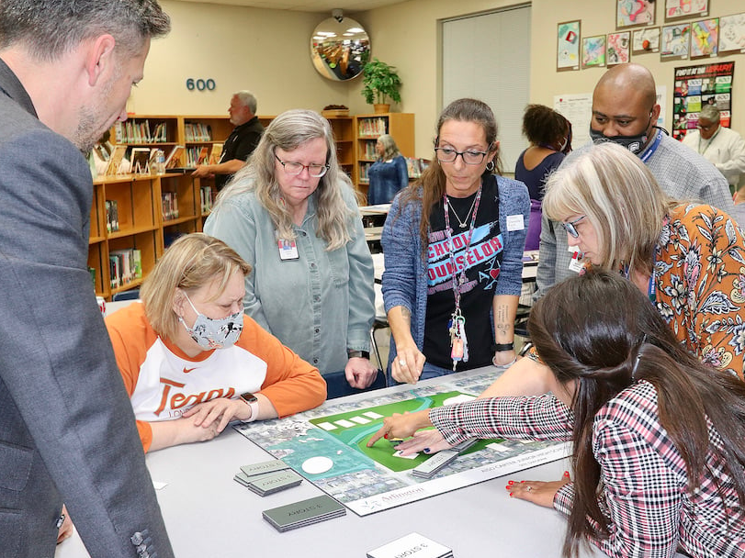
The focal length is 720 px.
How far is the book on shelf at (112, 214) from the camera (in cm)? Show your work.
Opposite edges: (110, 199), (112, 232)
Physical size parallel to the image plane ≈ 26.4 cm
Size in the image = √((112 - 110)² + (232 - 199)²) = 33 px
Depth = focal length · physical size / size in the image = 720 · 26.4 / 33 = 576.0 cm
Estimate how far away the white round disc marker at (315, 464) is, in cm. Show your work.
Opposite edges: (301, 467), (333, 463)
Physical size parallel to the image plane ≈ 7.3 cm
Size in the image = √((333 - 301)² + (467 - 463)²) = 32 px
Depth = focal length · physical size / size in the image = 720 · 7.3 / 32 = 164.2 cm
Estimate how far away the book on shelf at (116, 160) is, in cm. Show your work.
Opposite edges: (119, 145), (112, 175)
Physical size parallel to the image plane ≈ 24.4 cm
Size in the image = √((119 - 112)² + (175 - 145)²) = 31 px
Depth = focal length · physical size / size in the image = 720 · 24.4 / 31 = 566.7 cm
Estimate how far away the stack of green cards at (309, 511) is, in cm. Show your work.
Opposite edges: (268, 523), (341, 503)
Physical size parallel to the image plane ≈ 14.6 cm
Size in the image = √((341 - 268)² + (523 - 503)²) = 76 px
Depth = focal length · physical size / size in the image = 720 · 14.6 / 76 = 138.3 cm
